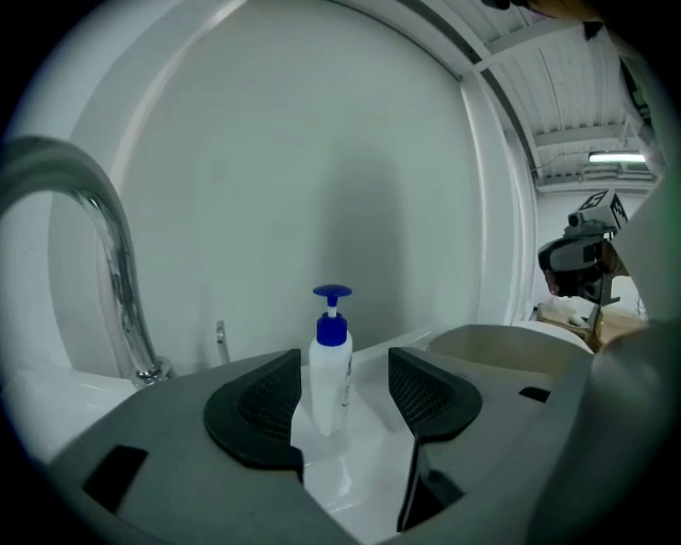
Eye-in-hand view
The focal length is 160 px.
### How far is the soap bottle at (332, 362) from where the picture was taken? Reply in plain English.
In camera coordinates, the soap bottle at (332, 362) has a depth of 133 millimeters.

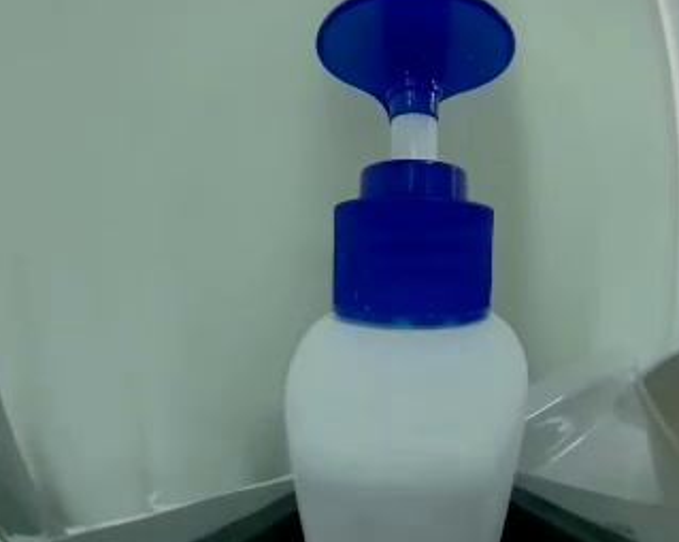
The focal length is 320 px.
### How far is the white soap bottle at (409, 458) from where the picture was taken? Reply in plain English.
In camera coordinates, the white soap bottle at (409, 458) has a depth of 48 millimeters.

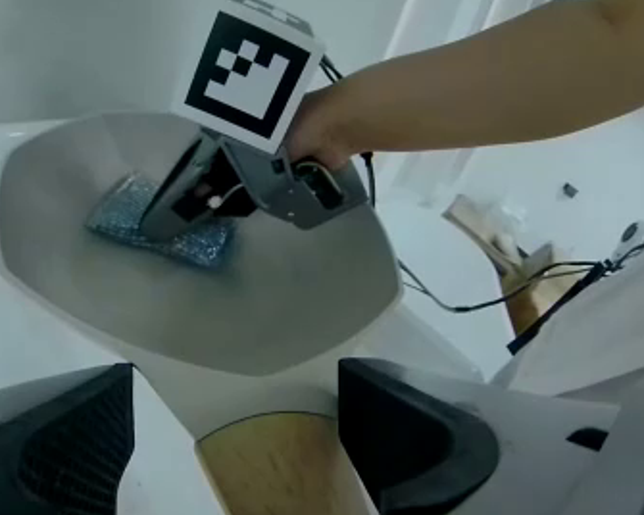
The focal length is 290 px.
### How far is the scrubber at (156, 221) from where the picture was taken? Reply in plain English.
In camera coordinates, the scrubber at (156, 221) has a depth of 199 millimeters.

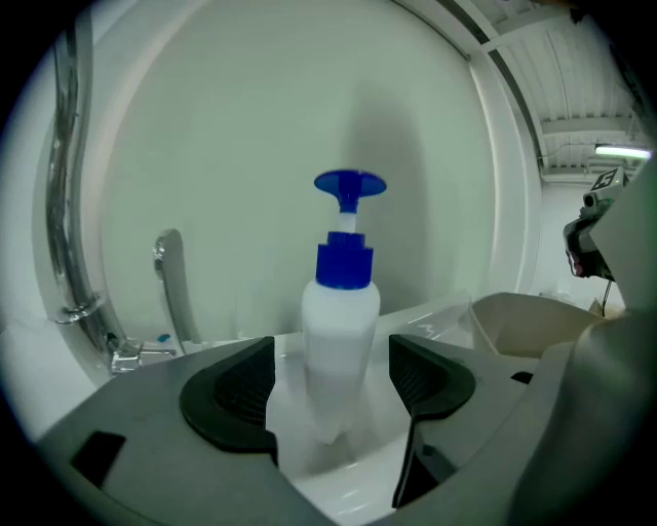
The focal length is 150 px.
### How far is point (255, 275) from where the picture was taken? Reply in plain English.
In camera coordinates, point (255, 275) has a depth of 235 millimeters.

